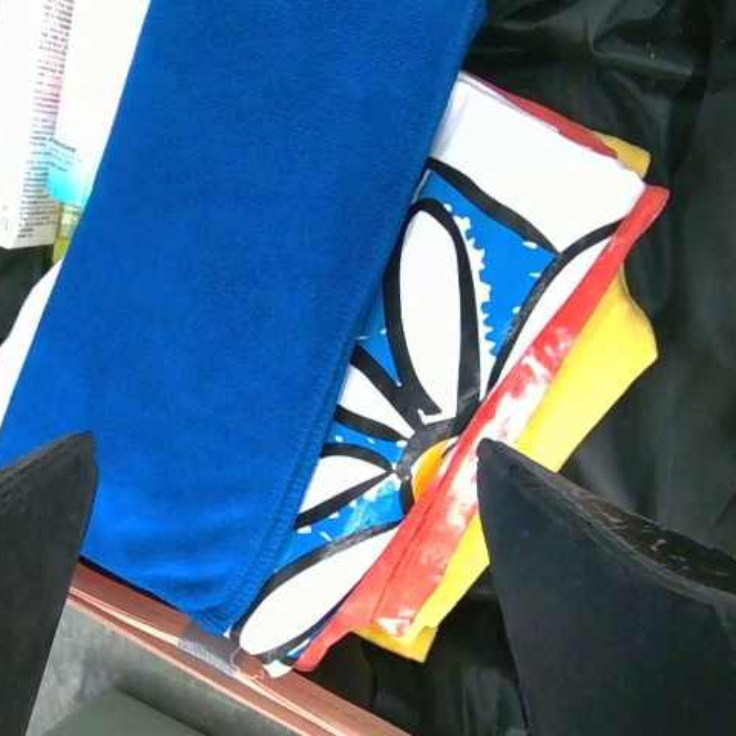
**Would the yellow cloth near (611,353) have to shift to the right or to the left to be centred horizontally in the shot?**
Left.

**To get to the yellow cloth near (611,353) in this view, which way must the blue towel near (285,92) slide, left or right?**
Right.

**Is the gripper's fingertip position past the yellow cloth near (611,353) after moving 7cm forward? (Y/N)**
N.

**Regarding the picture, is the yellow cloth near (611,353) down or up from the blue towel near (285,92)?**
Down.

